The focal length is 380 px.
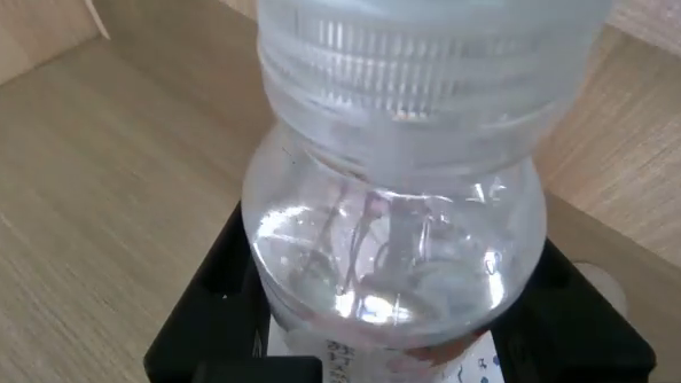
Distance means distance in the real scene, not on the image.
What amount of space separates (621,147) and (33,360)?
0.48m

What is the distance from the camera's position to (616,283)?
1.082ft

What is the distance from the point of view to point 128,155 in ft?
1.19

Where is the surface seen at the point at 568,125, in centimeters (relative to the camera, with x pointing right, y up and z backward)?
(19.2, 5.6, -31.8)

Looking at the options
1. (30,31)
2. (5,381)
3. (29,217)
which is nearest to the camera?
(5,381)

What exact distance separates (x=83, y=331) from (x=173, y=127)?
203mm

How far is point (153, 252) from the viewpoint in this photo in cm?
31.3

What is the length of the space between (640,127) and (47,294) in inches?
18.75

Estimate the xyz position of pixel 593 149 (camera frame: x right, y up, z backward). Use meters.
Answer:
(0.215, 0.036, -0.319)

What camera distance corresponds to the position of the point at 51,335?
0.27 metres

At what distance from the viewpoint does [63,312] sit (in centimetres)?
28.2

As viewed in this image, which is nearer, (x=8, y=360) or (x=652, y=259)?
(x=8, y=360)

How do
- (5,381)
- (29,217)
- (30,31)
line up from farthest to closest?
(30,31) → (29,217) → (5,381)

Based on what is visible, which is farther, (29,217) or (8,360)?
(29,217)

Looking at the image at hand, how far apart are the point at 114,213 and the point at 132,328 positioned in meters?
0.11

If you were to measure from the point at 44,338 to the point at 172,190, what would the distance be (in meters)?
0.15

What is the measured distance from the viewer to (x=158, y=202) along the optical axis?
338 mm

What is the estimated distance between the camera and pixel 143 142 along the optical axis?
371 millimetres

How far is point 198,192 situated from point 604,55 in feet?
1.13

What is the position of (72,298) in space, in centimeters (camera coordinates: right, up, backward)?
(-20.9, -8.4, -28.8)

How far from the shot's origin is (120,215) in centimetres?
32.8

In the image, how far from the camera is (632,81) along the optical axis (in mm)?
272

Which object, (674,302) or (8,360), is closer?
(8,360)
